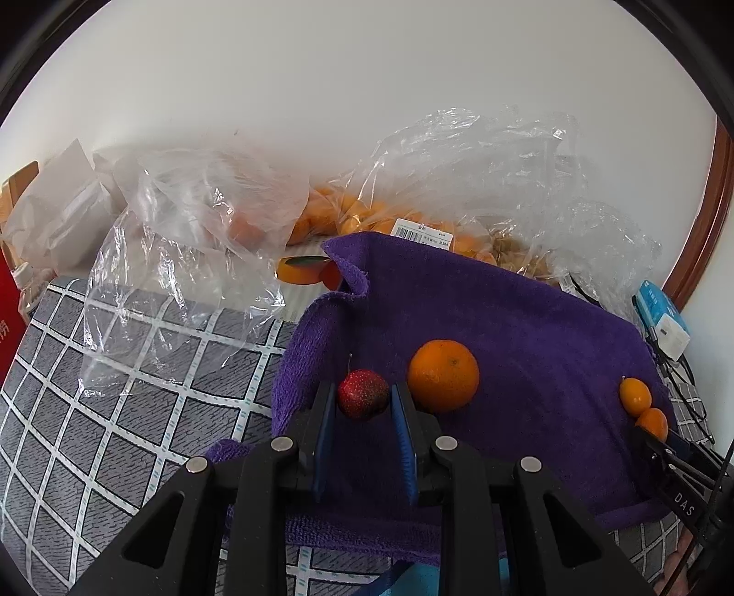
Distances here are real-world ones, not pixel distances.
Going straight from pixel column 340, row 402 to pixel column 364, row 384 covers 0.013 meters.
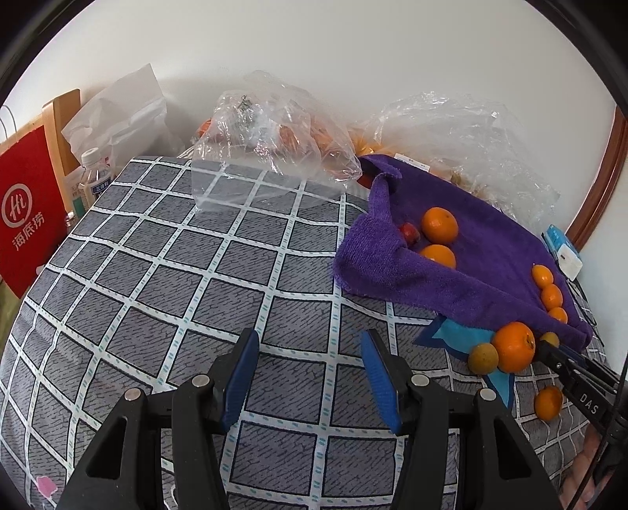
Going straight from pixel column 215, row 344 to pixel column 177, row 102 covers 0.510 meters.
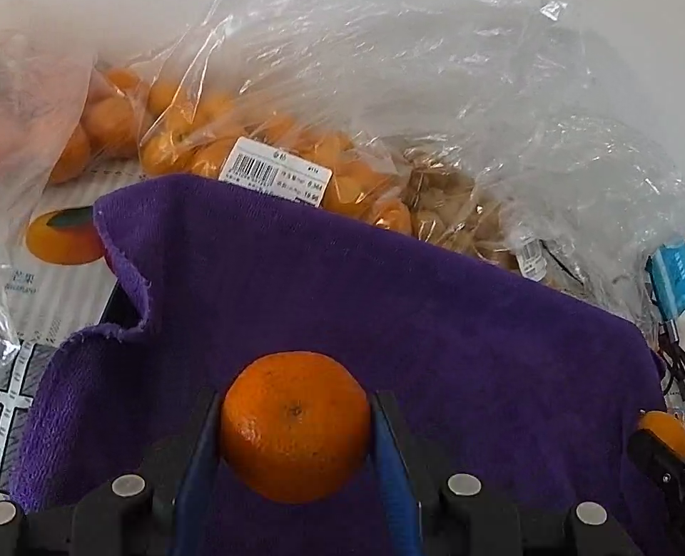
Going straight from pixel column 494, row 187 to pixel column 210, row 165 covers 0.181 meters.
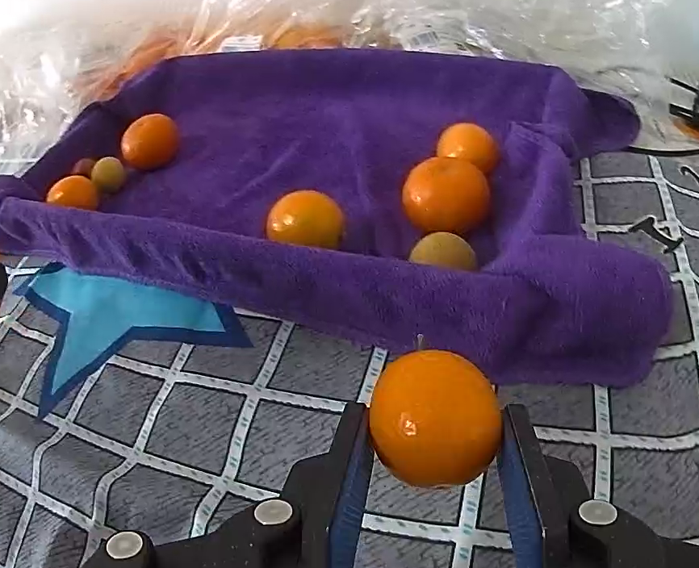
Going straight from pixel column 222, row 294 to pixel column 209, row 200 covers 0.083 meters.
